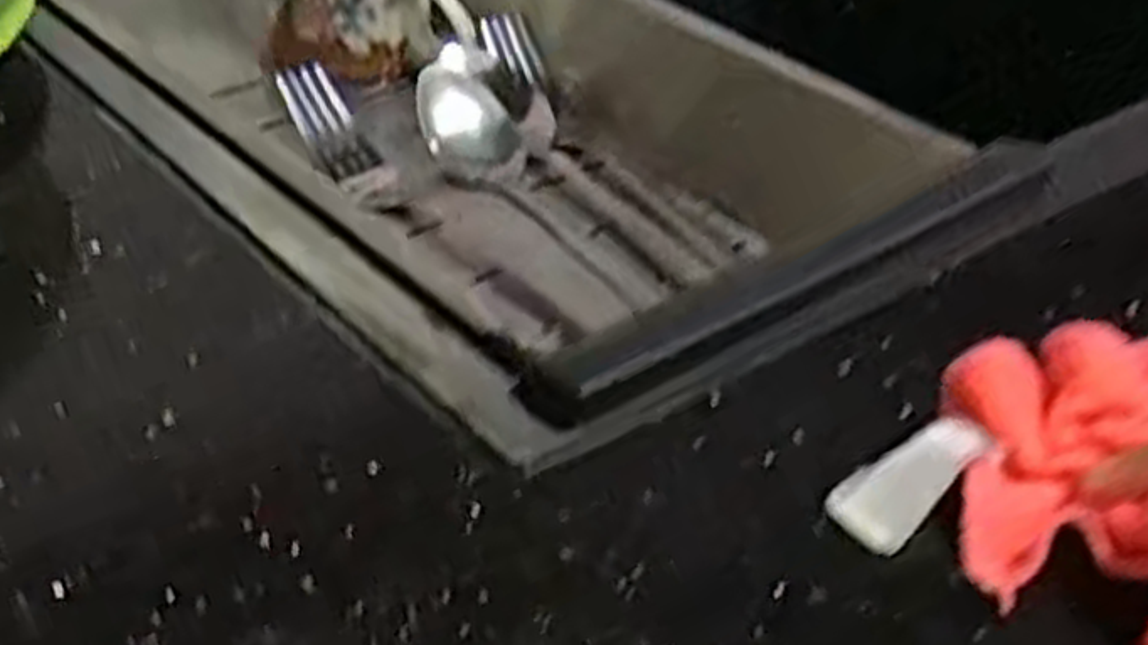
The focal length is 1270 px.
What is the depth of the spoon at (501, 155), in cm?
45.7
